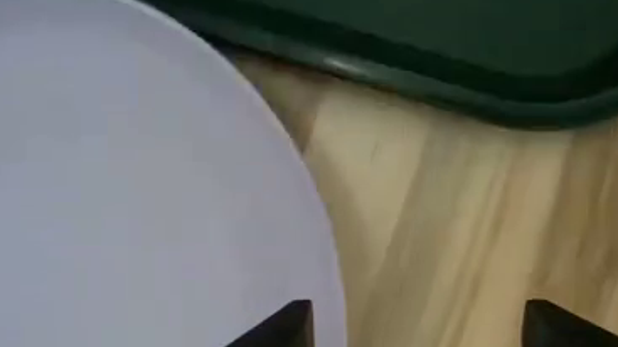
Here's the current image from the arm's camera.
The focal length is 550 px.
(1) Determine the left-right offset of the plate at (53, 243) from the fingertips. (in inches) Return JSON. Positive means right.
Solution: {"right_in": -5.3}
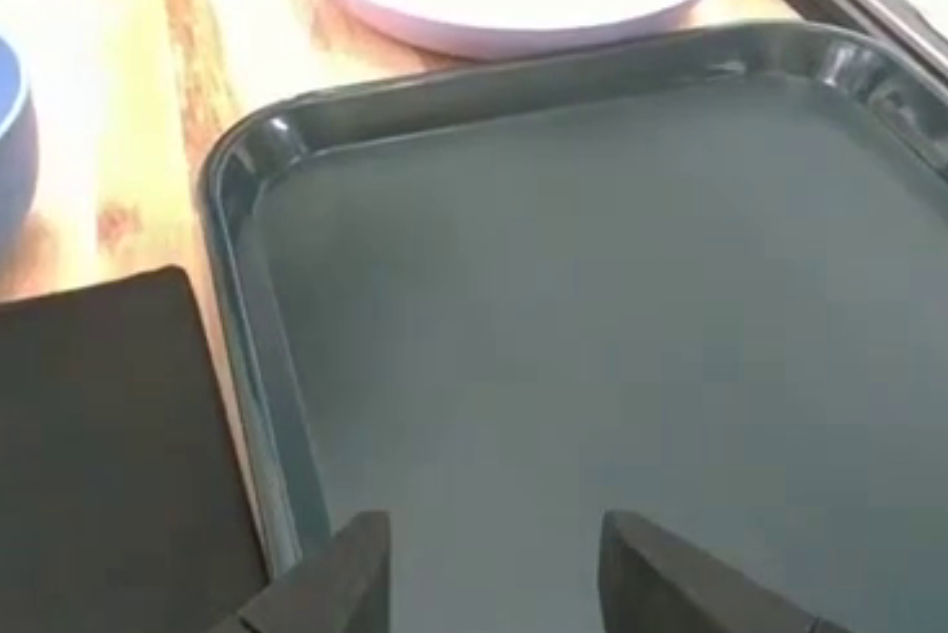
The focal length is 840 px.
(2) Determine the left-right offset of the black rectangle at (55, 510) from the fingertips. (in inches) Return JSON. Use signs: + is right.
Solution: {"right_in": -5.3}
